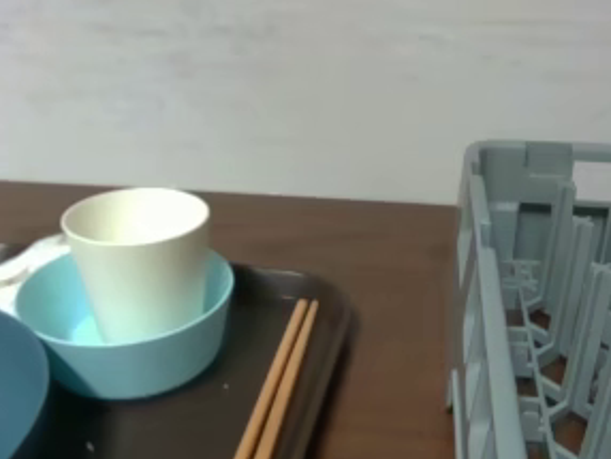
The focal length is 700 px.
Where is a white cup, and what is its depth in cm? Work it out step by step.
Location: (159, 306)
Endpoints: (84, 279), (205, 239)
Apparent span = √((205 - 84)² + (279 - 239)²) = 127 px
Real span ≈ 6.5 cm
Distance from the camera = focal length × real span / apparent span = 700 × 6.5 / 127 = 35.8 cm
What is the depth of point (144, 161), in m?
0.63
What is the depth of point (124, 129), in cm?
61.5
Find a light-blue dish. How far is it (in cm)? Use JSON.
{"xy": [105, 370], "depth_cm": 35.2}
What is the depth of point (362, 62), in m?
0.56
